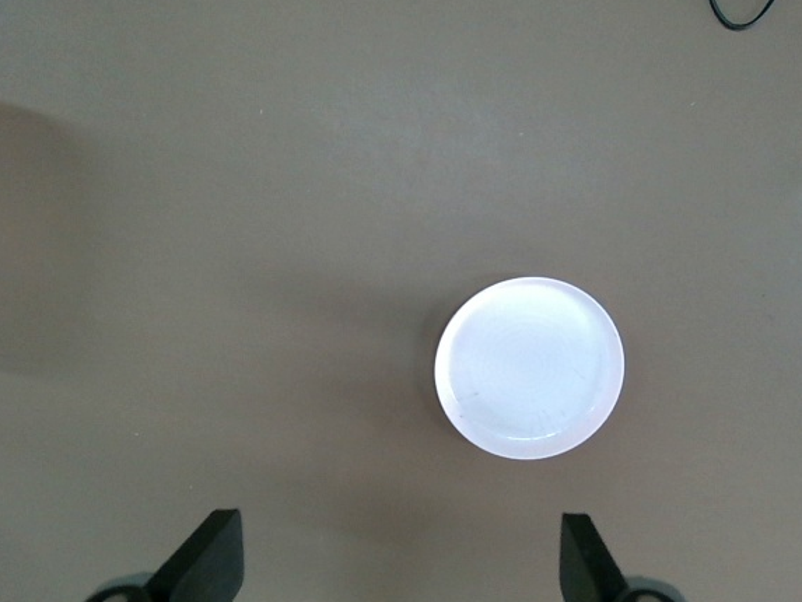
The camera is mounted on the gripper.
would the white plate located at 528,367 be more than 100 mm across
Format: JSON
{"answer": true}

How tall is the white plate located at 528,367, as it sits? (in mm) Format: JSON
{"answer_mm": 16}

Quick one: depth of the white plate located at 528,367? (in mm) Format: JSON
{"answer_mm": 540}

